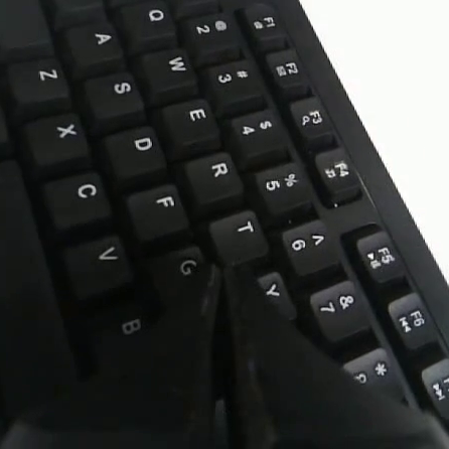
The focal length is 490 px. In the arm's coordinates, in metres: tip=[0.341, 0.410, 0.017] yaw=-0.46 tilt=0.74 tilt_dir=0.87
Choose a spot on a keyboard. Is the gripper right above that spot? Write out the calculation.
Keyboard: at (109, 126)
Going straight down, the gripper lands at: (212, 329)
Offset right in the picture ≈ -0.031 m
Offset up in the picture ≈ 0.055 m
Picture right, in the arm's axes = (cos(yaw), sin(yaw)) = (cos(-0.46), sin(-0.46)) = (0.896, -0.444)
Picture up, in the arm's axes = (-sin(yaw), cos(yaw)) = (0.444, 0.896)
Move = offset right * picture right + offset up * picture up = -0.031 * (0.896, -0.444) + 0.055 * (0.444, 0.896) = (-0.003, 0.063) m
Target = tip + move = (0.341, 0.410) + (-0.003, 0.063) = (0.338, 0.473) m
Distance to move = sqrt((-0.003)^2 + 0.063^2) = 0.063 m
Lined up (within 0.02 m)? 0.063 >= 0.02, so no
